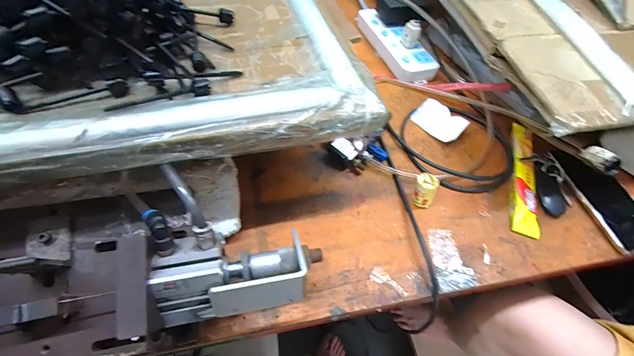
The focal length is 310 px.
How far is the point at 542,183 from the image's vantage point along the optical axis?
1.418 ft

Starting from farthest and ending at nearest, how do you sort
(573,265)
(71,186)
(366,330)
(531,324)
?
(366,330)
(531,324)
(573,265)
(71,186)

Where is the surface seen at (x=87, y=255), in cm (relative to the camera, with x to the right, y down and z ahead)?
(-21.3, 7.2, 28.7)

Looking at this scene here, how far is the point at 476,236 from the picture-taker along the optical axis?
385mm

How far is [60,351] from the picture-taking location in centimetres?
26.3

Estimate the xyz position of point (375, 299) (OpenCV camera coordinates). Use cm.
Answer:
(6.2, 13.0, 33.0)

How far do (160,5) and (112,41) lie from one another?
0.242ft

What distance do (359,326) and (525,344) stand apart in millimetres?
602

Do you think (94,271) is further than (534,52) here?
No

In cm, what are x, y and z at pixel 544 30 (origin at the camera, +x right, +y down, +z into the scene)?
(30.9, -20.0, 41.9)

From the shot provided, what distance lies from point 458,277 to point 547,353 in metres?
0.186

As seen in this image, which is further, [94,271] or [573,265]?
[573,265]

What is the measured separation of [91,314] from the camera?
0.274 meters

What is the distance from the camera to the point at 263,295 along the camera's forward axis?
0.256m

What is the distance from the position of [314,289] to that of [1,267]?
262 mm

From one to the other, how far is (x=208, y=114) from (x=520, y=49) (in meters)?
0.394

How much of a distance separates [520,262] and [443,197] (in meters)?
0.114

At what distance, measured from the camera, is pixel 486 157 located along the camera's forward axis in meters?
0.459

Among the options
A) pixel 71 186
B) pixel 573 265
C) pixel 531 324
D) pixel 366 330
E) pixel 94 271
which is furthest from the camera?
pixel 366 330

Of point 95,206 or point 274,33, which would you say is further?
point 274,33

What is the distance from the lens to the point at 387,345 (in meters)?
0.925

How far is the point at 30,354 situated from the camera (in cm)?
25.9

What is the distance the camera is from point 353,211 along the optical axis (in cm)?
38.7
